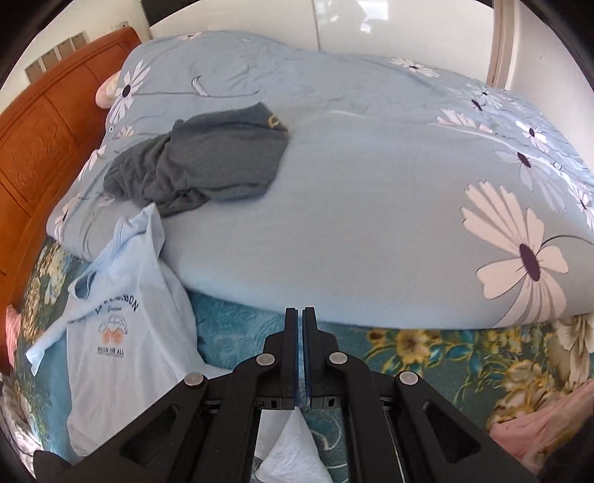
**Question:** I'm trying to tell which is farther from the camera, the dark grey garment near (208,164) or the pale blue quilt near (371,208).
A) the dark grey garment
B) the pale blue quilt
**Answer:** A

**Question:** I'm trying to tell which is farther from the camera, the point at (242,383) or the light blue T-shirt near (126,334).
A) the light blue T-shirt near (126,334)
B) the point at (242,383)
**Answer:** A

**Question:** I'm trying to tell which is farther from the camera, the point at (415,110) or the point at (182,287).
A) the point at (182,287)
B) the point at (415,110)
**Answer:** B

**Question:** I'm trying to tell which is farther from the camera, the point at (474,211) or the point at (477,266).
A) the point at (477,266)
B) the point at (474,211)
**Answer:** B

